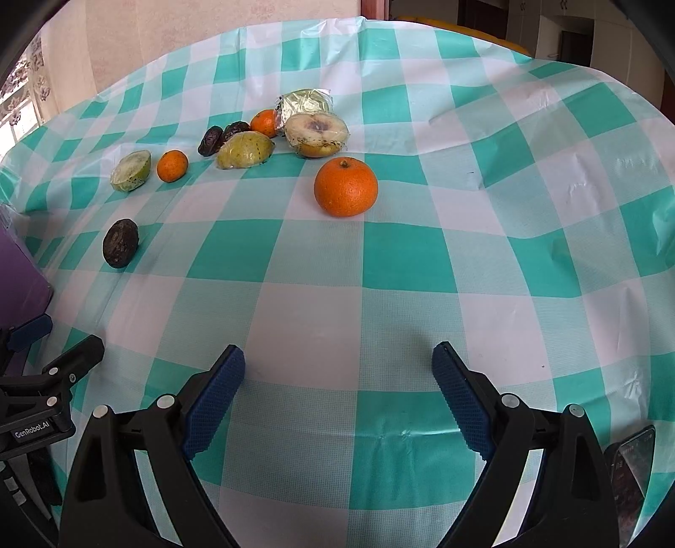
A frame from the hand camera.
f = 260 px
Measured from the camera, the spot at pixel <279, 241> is 0.17 meters away.
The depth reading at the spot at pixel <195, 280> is 0.15 meters.
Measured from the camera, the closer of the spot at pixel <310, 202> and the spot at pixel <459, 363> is the spot at pixel <459, 363>.
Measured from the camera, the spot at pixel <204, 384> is 0.08 meters away.
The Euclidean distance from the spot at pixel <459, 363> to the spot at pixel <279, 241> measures 0.13 meters.
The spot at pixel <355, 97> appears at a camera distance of 0.27 meters.
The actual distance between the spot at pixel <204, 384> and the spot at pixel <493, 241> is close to 0.20 meters.
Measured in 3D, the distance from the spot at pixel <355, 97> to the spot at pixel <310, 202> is 0.19 meters.
